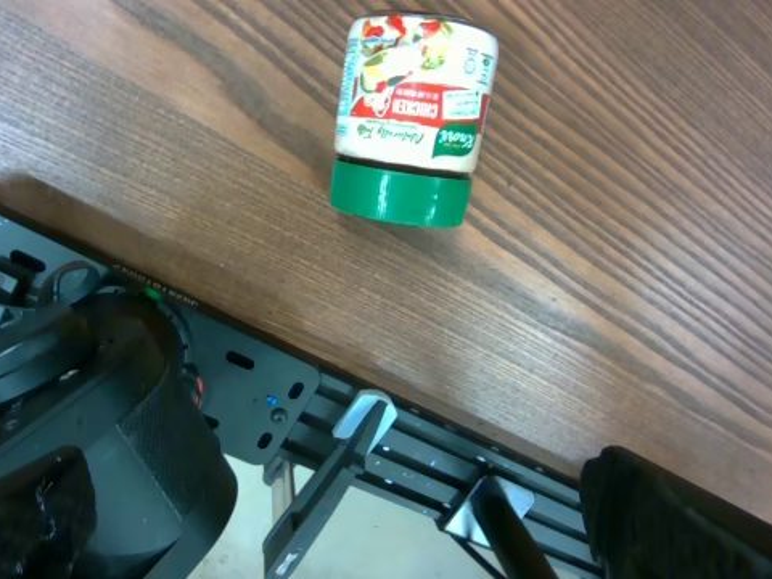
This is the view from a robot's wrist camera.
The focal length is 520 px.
Report the horizontal and vertical correction that brings the gripper in line with the green-lidded chicken stock jar at (x=420, y=61). (Unit: millimetres) Format: JSON Positive means right and down.

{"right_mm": 30, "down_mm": -63}

How far forward of the tool tip is the green-lidded chicken stock jar at (x=420, y=61), along the tool axis in millimetres? Format: JSON

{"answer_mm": 155}

